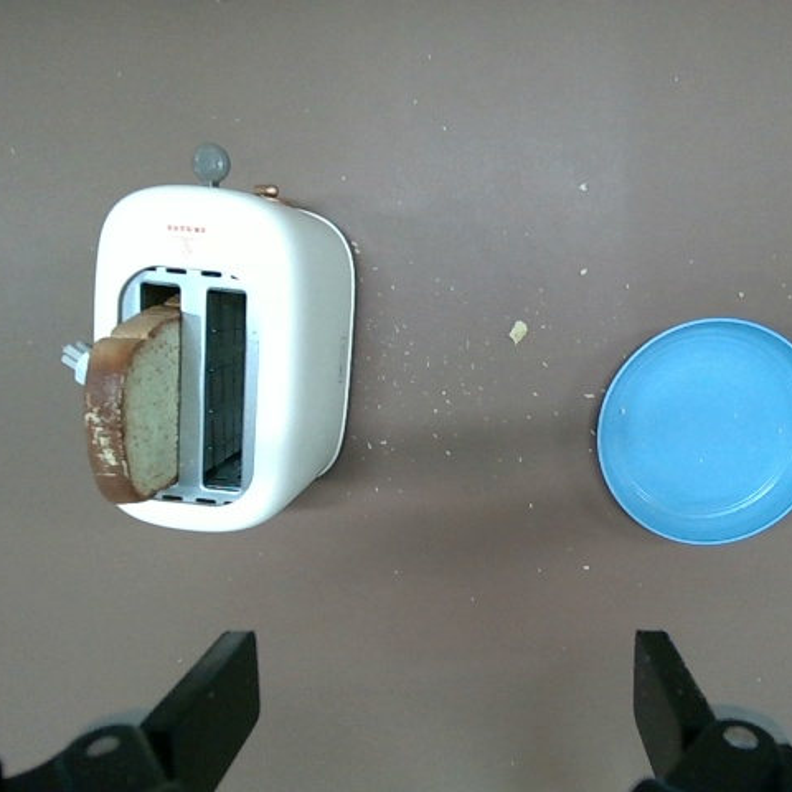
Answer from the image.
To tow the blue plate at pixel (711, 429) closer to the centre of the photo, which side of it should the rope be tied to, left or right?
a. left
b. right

a. left

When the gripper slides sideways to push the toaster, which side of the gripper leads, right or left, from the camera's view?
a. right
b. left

b. left

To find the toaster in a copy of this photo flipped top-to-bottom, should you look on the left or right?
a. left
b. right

a. left

